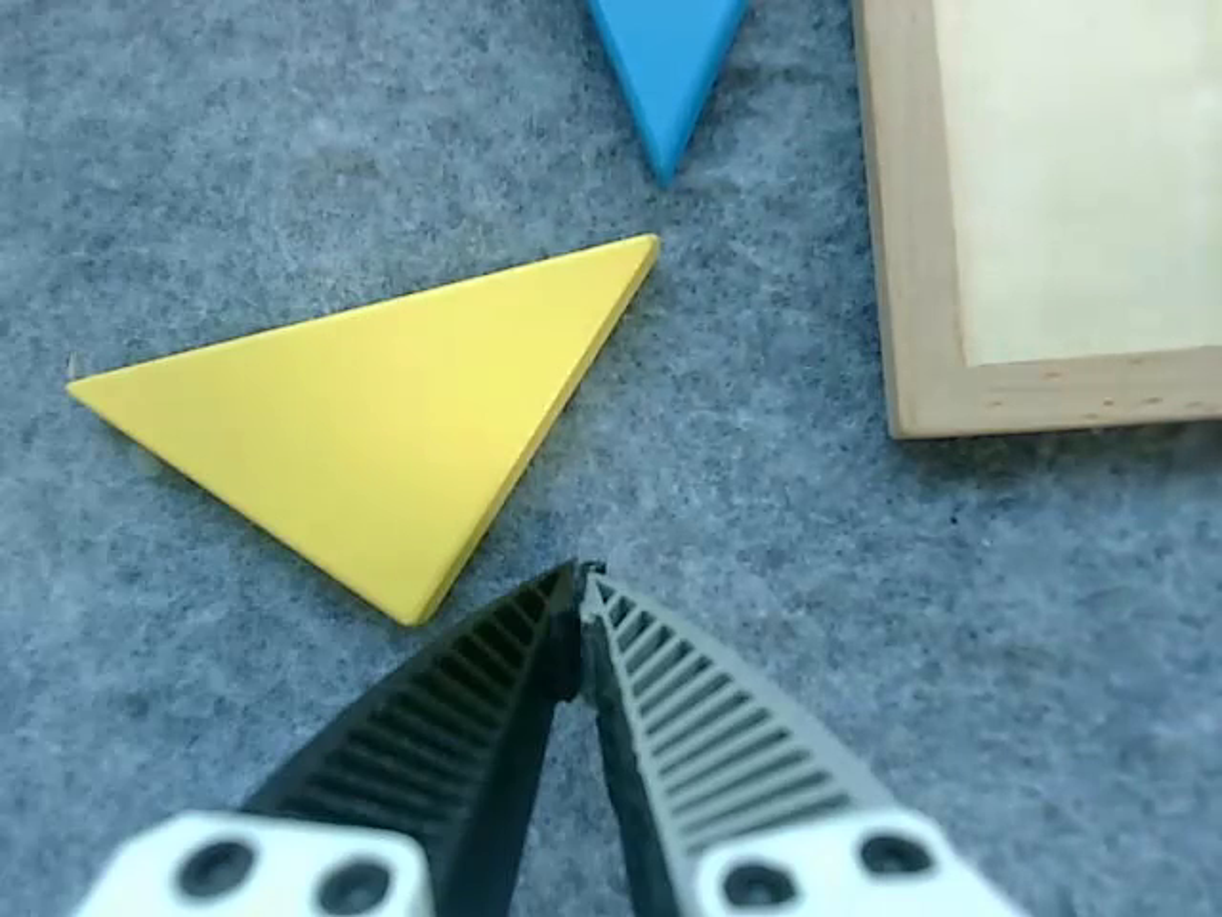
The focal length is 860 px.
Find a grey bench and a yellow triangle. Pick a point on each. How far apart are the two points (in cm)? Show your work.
Grey bench: pixel (191, 117), depth ≈ 14.0 cm
Yellow triangle: pixel (380, 421), depth ≈ 12.4 cm
Offset across the image ≈ 6.0 cm
Depth offset = 14.0 − 12.4 = 1.6 cm
Distance = √(offset across the image² + depth offset²) = √(6.0² + 1.6²) = 6.2 cm
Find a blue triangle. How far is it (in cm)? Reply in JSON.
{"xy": [661, 48], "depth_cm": 12.4}
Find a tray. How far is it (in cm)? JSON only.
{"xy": [907, 232], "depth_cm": 11.9}
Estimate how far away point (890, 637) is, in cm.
12.4
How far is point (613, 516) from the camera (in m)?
0.129
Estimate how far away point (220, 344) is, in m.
0.130
